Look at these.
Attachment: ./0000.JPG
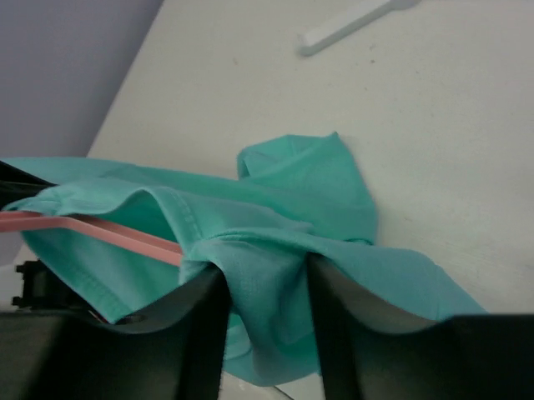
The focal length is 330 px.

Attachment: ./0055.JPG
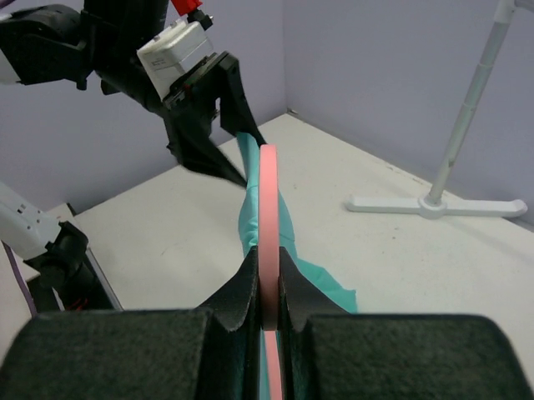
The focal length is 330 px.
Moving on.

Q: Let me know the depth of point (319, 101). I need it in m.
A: 1.014m.
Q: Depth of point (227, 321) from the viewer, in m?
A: 0.070m.
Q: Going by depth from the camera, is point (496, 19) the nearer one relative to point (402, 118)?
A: Yes.
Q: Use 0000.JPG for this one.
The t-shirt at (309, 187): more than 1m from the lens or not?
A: No.
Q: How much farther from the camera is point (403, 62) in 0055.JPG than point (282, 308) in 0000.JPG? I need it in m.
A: 0.616m.
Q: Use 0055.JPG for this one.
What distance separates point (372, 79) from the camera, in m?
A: 0.831m.
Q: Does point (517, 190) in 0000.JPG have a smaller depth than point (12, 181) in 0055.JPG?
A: Yes.
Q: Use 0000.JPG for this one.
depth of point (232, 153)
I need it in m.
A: 0.576m.
